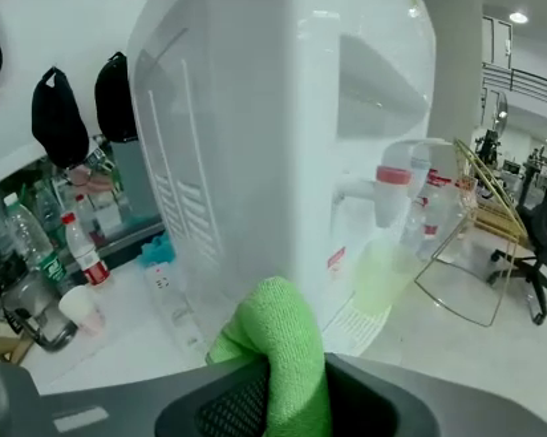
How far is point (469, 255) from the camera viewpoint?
3.314ft

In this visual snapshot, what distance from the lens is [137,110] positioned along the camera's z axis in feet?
0.683

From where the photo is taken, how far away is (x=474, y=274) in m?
0.847

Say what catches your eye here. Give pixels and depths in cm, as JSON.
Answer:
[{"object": "dispenser", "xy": [271, 122], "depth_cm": 8.0}, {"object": "green cloth", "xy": [286, 380], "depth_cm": 7.6}]

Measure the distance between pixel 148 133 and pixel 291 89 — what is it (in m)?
0.199

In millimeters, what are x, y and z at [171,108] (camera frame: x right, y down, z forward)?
(-76, -84, 139)

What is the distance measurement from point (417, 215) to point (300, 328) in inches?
30.82

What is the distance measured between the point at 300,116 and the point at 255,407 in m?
0.131

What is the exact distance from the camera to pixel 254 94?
0.264 ft

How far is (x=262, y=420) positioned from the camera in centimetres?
7.5

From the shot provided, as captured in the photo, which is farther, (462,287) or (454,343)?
(462,287)

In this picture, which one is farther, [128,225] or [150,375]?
[128,225]

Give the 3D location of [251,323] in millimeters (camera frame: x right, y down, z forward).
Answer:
(-13, 56, 98)

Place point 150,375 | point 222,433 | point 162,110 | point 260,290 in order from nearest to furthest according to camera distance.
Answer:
point 222,433
point 260,290
point 162,110
point 150,375

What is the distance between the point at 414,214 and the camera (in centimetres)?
65.8

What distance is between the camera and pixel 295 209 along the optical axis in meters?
0.091

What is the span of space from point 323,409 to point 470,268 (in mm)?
1494

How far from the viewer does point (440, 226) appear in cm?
92.6
